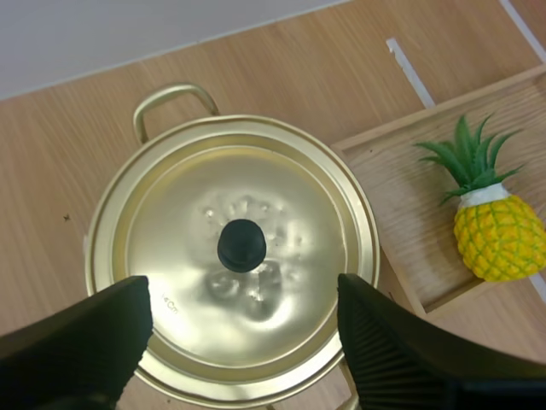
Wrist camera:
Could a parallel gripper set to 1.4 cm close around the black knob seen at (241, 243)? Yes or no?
No
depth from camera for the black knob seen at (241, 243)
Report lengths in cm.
The camera is 17.3 cm from the black knob seen at (241, 243).
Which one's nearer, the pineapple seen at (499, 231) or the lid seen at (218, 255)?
The lid sits closer.
